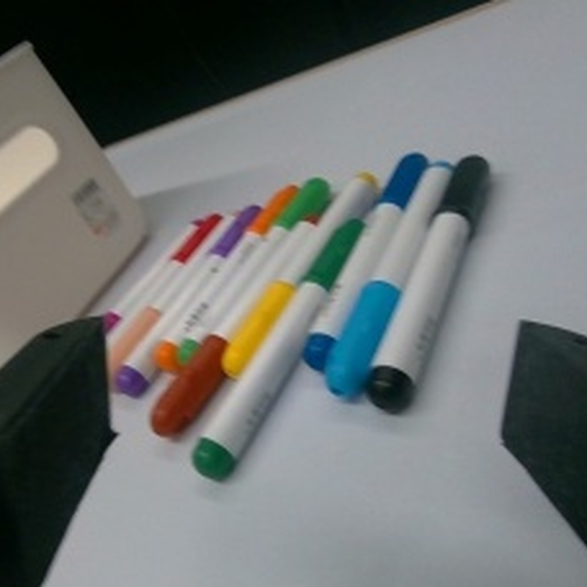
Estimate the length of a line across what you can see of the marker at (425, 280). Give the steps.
Real size ≈ 1.5 cm
Opposite edges: (411, 275), (449, 290)
Apparent size = √((449 - 411)² + (290 - 275)²) = 41 px
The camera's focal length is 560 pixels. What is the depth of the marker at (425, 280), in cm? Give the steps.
Depth = focal length × real size / apparent size = 560 × 1.5 / 41 = 20.5 cm
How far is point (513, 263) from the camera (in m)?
0.210
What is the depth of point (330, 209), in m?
0.284
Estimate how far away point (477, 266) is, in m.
0.218
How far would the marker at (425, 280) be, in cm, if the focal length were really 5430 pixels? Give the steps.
Depth = focal length × real size / apparent size = 5430 × 1.5 / 41 = 198.7 cm
